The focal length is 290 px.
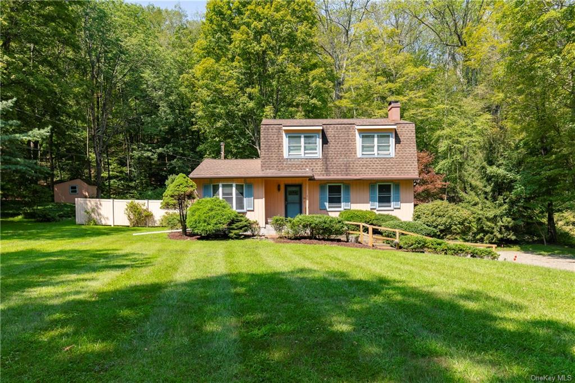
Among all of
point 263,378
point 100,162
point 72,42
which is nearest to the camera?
point 263,378

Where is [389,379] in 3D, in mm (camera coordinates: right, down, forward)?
(931, 1716, 2666)

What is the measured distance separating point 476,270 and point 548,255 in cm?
960

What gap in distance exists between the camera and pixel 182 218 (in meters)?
13.4

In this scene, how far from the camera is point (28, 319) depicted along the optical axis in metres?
3.86

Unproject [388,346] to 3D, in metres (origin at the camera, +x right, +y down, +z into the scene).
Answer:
(1.11, 1.71, 3.22)

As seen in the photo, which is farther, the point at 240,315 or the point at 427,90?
the point at 427,90

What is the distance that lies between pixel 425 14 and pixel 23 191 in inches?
1344

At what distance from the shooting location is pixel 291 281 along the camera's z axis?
5.77 m

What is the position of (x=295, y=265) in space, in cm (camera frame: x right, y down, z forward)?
(21, 187, 741)

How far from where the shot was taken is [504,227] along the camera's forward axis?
1451cm

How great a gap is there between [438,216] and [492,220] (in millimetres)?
2519

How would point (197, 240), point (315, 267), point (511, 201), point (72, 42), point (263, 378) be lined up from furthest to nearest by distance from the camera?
point (72, 42) > point (511, 201) > point (197, 240) > point (315, 267) > point (263, 378)

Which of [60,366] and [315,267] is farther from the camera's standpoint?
[315,267]

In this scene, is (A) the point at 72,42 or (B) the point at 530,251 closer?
(B) the point at 530,251

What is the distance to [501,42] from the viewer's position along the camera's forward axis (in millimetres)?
19094

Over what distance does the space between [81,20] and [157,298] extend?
26772mm

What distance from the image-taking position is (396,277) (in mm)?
6027

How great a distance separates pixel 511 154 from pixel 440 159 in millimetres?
5968

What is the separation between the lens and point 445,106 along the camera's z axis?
65.6ft

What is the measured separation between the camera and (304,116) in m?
23.4

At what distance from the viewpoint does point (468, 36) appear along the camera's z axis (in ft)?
78.7

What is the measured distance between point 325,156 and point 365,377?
14563 mm
